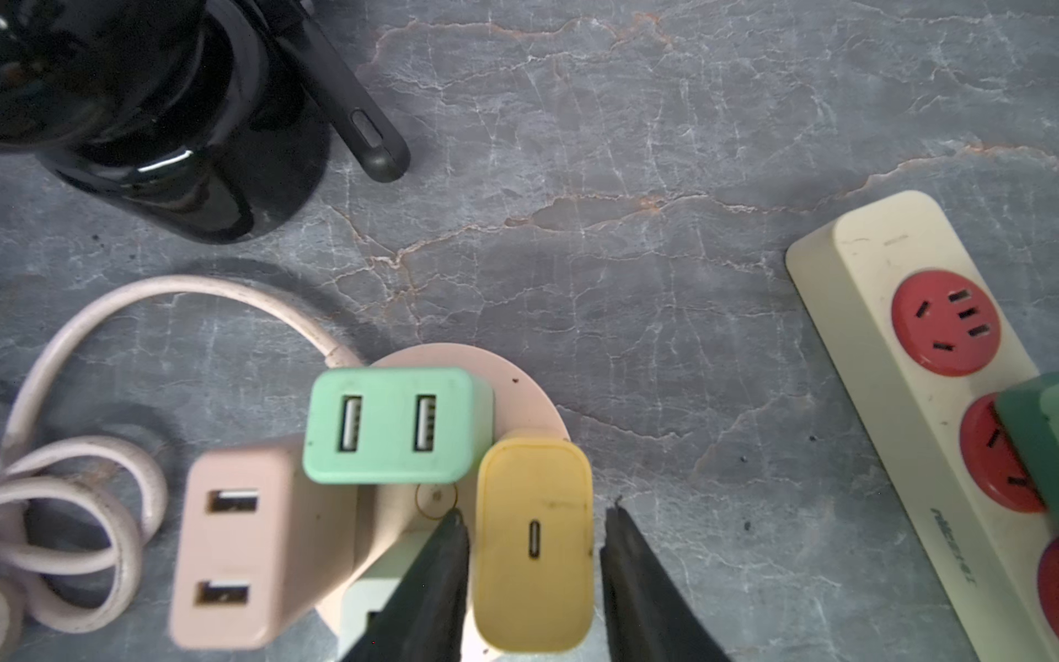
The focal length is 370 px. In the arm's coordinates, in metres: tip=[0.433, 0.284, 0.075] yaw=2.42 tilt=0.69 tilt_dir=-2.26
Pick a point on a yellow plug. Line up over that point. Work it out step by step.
Yellow plug: pixel (533, 551)
Spot straight below the gripper: (534, 533)
Gap right in the image ≈ 0.001 m
Gap up in the image ≈ 0.001 m
Image right, in the arm's axes = (cos(yaw), sin(yaw)) = (cos(2.42), sin(2.42)) = (-0.751, 0.661)
Image up, in the arm's axes = (-sin(yaw), cos(yaw)) = (-0.661, -0.751)
Move = gap right · image right + gap up · image up = 0.001 · (-0.751, 0.661) + 0.001 · (-0.661, -0.751) = (-0.001, 0.000) m
Goal = tip + move = (0.433, 0.284) + (-0.001, 0.000) = (0.432, 0.284) m
Length of the move = √((-0.001)² + 0.000²) = 0.001 m
Lined up before moving (within 0.02 m)? 0.001 < 0.02, so yes
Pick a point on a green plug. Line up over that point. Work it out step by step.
Green plug: pixel (395, 423)
Spot straight below the gripper: (534, 533)
Gap right in the image ≈ -0.033 m
Gap up in the image ≈ 0.025 m
Image right, in the arm's axes = (cos(yaw), sin(yaw)) = (cos(2.42), sin(2.42)) = (-0.751, 0.661)
Image up, in the arm's axes = (-sin(yaw), cos(yaw)) = (-0.661, -0.751)
Move = gap right · image right + gap up · image up = -0.033 · (-0.751, 0.661) + 0.025 · (-0.661, -0.751) = (0.008, -0.041) m
Goal = tip + move = (0.433, 0.284) + (0.008, -0.041) = (0.441, 0.243) m
Length of the move = √(0.008² + (-0.041)²) = 0.042 m
Lined up before moving (within 0.02 m)? 0.042 ≥ 0.02, so no
